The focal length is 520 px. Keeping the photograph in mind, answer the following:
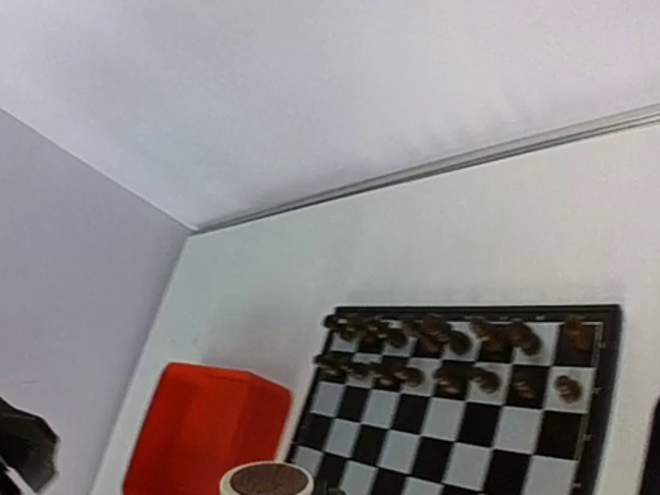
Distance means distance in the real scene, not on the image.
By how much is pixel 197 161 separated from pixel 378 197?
27.6 centimetres

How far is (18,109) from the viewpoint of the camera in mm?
679

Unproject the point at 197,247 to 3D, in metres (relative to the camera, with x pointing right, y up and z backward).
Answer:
(-0.220, 0.000, -0.841)

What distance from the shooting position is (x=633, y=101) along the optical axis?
411 millimetres

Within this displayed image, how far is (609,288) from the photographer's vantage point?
0.350 m

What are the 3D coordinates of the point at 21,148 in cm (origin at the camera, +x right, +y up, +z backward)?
(-48.5, 16.1, -70.8)

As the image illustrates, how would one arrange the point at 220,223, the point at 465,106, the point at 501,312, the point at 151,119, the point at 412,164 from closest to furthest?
1. the point at 501,312
2. the point at 465,106
3. the point at 412,164
4. the point at 151,119
5. the point at 220,223

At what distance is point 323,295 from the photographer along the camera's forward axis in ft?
1.866

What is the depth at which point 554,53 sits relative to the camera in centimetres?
39.8

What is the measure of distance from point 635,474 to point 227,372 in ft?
1.316

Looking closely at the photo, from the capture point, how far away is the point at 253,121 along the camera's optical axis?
23.42 inches

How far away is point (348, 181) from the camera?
660 millimetres

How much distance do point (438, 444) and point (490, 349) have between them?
0.081 m

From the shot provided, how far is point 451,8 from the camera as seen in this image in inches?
15.36

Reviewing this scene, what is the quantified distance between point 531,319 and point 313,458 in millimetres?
224

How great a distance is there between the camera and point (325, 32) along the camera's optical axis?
449mm

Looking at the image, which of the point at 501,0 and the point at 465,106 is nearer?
the point at 501,0

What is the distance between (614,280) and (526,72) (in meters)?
0.198

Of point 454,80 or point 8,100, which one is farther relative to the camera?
point 8,100

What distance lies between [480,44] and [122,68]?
40.2 centimetres

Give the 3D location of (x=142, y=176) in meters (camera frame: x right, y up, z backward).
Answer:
(-0.300, 0.115, -0.787)

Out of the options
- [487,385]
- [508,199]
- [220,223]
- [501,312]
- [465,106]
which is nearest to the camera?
[487,385]

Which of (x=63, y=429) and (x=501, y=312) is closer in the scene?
(x=501, y=312)
